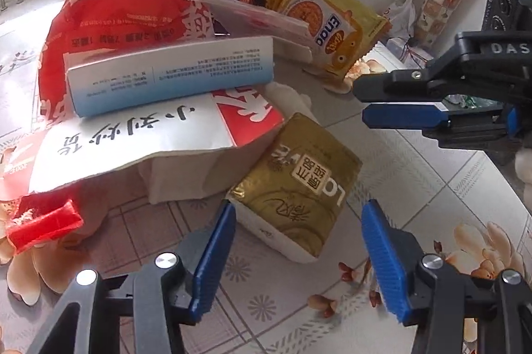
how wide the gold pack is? approximately 7.2 cm
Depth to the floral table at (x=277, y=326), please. approximately 12.1 cm
